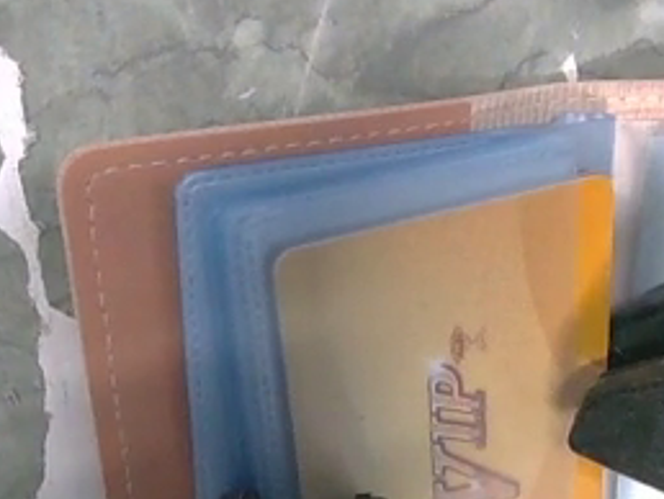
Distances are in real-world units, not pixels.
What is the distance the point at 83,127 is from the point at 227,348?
34mm

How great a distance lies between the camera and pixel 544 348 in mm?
153

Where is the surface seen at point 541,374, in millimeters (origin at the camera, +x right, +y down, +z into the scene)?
(32, 19, 154)

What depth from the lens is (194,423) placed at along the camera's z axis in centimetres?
14.1

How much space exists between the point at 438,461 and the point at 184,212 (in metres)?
0.055

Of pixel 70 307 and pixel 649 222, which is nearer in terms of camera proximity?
pixel 70 307

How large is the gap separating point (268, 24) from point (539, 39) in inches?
1.68

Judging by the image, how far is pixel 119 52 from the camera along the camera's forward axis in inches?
5.16

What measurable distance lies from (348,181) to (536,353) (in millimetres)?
41

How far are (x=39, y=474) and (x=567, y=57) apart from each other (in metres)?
0.100

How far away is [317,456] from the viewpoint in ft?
0.470

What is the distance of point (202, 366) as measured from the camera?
0.138 meters

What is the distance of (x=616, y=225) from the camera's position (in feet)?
0.534

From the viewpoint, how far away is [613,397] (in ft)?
0.470

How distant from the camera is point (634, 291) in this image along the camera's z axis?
0.539 ft

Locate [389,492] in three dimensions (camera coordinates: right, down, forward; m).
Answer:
(0.009, 0.037, 0.150)

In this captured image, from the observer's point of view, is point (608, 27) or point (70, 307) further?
point (608, 27)

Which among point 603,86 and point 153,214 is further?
point 603,86

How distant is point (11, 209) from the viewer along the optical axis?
130 millimetres

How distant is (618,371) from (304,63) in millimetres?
65

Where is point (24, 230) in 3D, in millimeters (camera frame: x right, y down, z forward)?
(-39, -2, 131)
